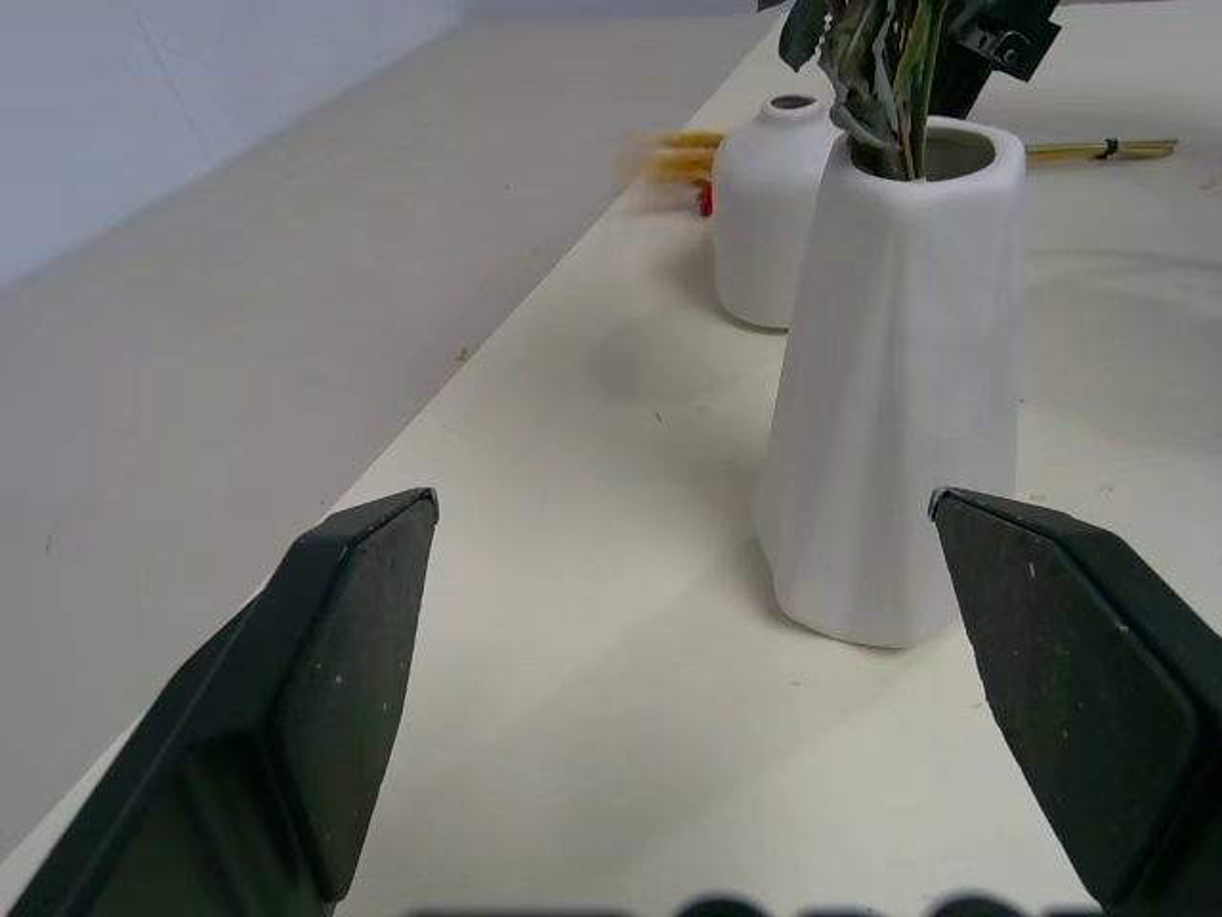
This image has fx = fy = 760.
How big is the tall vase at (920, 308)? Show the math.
True size ~ 13.7 cm
Endpoints: (856, 640), (957, 123)
Size in the image = sqrt((957 - 856)**2 + (640 - 123)**2) = 527 px
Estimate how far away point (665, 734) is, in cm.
21.7
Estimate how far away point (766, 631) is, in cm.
23.4
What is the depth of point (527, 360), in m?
0.363
